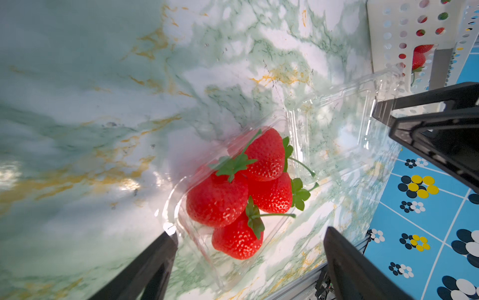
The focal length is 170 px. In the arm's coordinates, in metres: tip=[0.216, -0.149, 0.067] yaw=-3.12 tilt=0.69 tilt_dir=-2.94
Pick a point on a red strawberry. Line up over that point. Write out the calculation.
Red strawberry: at (265, 150)
Spot straight below the gripper: (227, 214)
Gap right in the image ≈ 0.037 m
Gap up in the image ≈ 0.032 m
Image right, in the arm's axes = (cos(yaw), sin(yaw)) = (cos(-3.12), sin(-3.12)) = (-1.000, -0.022)
Image up, in the arm's axes = (-sin(yaw), cos(yaw)) = (0.022, -1.000)
Move = gap right × image right + gap up × image up = 0.037 × (-1.000, -0.022) + 0.032 × (0.022, -1.000) = (-0.036, -0.033) m
New position = tip + move = (0.216, -0.149) + (-0.036, -0.033) = (0.180, -0.182) m
Distance to move = √((-0.036)² + (-0.033)²) = 0.049 m
Lined up already (within 0.02 m)? 0.049 ≥ 0.02, so no
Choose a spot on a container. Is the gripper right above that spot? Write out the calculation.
Container: at (335, 149)
Spot straight below the gripper: (227, 214)
Gap right in the image ≈ 0.213 m
Gap up in the image ≈ -0.022 m (as if seen from straight overhead; perspective puts the point's pixel above the landing spot)
Image right, in the arm's axes = (cos(yaw), sin(yaw)) = (cos(-3.12), sin(-3.12)) = (-1.000, -0.022)
Image up, in the arm's axes = (-sin(yaw), cos(yaw)) = (0.022, -1.000)
Move = gap right × image right + gap up × image up = 0.213 × (-1.000, -0.022) + (-0.022) × (0.022, -1.000) = (-0.213, 0.017) m
New position = tip + move = (0.216, -0.149) + (-0.213, 0.017) = (0.003, -0.132) m
Distance to move = √((-0.213)² + 0.017²) = 0.214 m
Lined up (within 0.02 m)? 0.214 ≥ 0.02, so no
